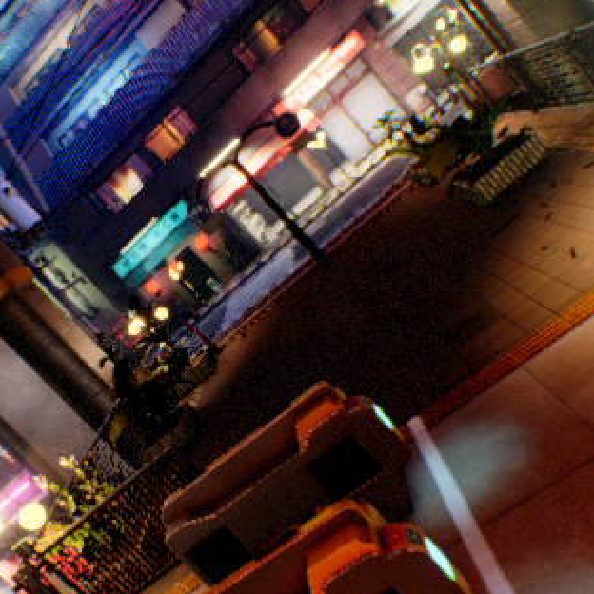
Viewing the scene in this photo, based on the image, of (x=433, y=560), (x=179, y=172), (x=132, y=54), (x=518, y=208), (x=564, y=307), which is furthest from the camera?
(x=132, y=54)

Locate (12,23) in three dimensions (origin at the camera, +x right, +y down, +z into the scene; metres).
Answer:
(-14.29, -13.68, 29.25)

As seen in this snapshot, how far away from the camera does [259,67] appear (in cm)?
2541

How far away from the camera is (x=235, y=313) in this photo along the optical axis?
20.7 m

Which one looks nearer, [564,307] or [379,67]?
[564,307]

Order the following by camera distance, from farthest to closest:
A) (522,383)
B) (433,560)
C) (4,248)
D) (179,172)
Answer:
(179,172) > (4,248) > (522,383) > (433,560)

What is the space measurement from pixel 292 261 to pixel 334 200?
4.39 metres

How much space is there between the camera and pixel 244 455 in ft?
16.8

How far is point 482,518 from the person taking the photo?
177 inches

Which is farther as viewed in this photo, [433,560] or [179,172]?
[179,172]

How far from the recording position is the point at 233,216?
27.4 meters

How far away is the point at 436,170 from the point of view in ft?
32.1

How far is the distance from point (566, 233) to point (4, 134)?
84.1 feet

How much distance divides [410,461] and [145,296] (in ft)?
73.9

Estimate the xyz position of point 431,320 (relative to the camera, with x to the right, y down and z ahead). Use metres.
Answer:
(1.56, 0.32, 7.92)

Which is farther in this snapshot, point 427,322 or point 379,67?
point 379,67

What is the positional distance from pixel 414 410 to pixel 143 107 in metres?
20.7

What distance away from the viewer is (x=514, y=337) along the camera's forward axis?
626 cm

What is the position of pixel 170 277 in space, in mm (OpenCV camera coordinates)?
(-5819, -877, 27050)

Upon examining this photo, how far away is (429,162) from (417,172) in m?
3.61

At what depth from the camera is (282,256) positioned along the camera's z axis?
23185mm

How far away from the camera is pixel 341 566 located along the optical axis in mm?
3184

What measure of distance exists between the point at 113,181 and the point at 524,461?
79.2 ft
